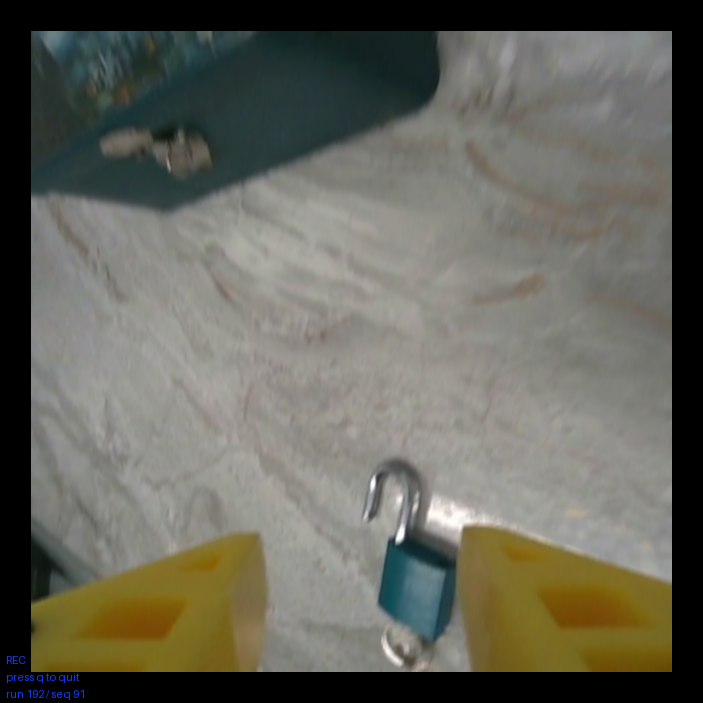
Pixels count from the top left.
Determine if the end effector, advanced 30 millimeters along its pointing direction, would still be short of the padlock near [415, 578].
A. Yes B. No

A. Yes

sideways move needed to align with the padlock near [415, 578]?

Right by 18 millimeters.

